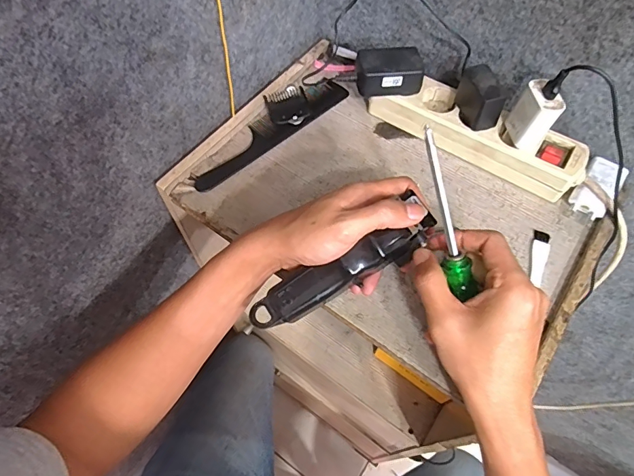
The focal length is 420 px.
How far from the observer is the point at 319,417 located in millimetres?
1145

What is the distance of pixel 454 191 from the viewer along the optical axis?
441mm

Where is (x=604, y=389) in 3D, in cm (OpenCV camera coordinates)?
(51.2, 27.1, 74.6)

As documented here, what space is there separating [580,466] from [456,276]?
107.1cm

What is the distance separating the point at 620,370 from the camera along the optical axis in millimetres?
681

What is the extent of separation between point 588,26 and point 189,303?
422 millimetres

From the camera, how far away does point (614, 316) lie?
601 millimetres

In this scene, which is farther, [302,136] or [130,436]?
[302,136]

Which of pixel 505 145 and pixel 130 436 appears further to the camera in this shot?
pixel 505 145

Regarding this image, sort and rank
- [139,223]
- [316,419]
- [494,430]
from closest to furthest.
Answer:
[494,430], [139,223], [316,419]

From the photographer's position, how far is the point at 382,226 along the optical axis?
328 mm

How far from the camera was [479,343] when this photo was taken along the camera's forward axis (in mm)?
287

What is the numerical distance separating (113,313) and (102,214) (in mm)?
153

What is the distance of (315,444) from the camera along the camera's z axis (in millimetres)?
1117

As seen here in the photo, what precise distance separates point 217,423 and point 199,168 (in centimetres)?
40.2

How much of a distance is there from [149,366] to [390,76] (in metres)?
0.359

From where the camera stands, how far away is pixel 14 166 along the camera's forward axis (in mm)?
310

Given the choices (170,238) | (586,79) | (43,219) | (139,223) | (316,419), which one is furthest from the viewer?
(316,419)

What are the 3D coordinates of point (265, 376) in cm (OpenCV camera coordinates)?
(-9.4, 25.2, 76.3)

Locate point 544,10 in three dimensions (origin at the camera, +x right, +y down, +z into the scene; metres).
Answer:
(0.204, -0.204, 0.375)

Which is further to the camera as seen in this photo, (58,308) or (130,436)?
(58,308)

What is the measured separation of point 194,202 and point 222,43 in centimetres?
16.0

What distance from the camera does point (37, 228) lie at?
1.158ft
